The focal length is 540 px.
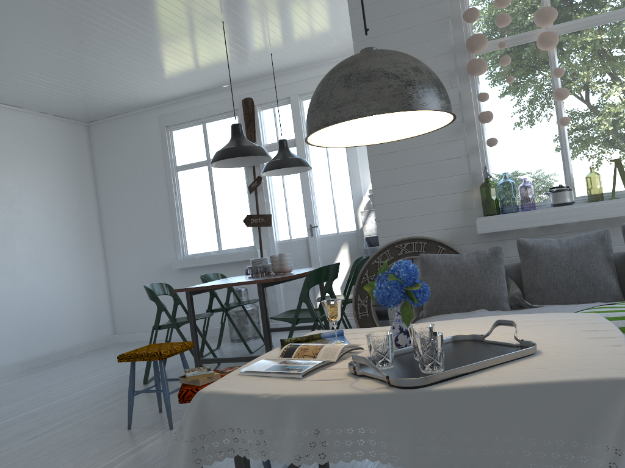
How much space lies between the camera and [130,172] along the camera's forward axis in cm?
869

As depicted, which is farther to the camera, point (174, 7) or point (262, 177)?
point (262, 177)

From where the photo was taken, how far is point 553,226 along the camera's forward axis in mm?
4353

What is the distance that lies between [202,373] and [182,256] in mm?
5944

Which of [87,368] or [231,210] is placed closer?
[87,368]

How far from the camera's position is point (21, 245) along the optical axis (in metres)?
7.50

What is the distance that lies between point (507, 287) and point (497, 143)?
1211 mm

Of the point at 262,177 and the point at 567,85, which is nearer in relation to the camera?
the point at 567,85

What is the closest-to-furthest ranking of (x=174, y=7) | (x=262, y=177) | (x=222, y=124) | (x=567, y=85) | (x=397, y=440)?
1. (x=397, y=440)
2. (x=567, y=85)
3. (x=174, y=7)
4. (x=262, y=177)
5. (x=222, y=124)

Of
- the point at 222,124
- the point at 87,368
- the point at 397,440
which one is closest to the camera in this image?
the point at 397,440

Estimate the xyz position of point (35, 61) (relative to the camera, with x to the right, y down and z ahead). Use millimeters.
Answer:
(-3177, -2087, 6197)

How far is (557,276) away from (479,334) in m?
1.89

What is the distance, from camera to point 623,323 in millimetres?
3063

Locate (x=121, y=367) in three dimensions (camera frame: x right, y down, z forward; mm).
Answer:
(-2314, 1506, 6564)

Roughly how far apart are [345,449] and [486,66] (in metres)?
3.67

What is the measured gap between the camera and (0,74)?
6443 millimetres

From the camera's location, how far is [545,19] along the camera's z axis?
4187 millimetres

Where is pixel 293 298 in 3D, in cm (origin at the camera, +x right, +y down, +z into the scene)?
(-28, 80, 781)

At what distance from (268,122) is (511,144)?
13.7ft

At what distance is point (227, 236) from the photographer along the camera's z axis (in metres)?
8.17

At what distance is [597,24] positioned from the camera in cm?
423

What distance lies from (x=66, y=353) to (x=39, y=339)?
513 mm

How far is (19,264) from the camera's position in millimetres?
7445
